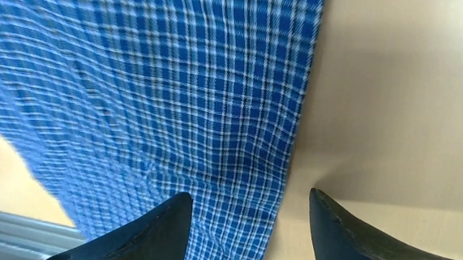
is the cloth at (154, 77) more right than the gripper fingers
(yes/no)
No
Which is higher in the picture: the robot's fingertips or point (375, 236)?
The robot's fingertips
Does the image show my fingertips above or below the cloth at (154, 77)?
Below
